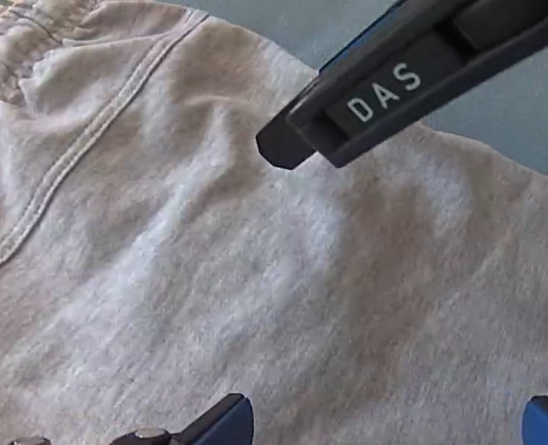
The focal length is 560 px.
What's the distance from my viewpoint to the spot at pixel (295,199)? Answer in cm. 21.3
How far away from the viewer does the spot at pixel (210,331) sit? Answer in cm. 18.3
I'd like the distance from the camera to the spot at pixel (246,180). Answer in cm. 21.3
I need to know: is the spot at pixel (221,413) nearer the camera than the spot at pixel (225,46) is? yes
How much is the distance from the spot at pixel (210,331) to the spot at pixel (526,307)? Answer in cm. 13.9
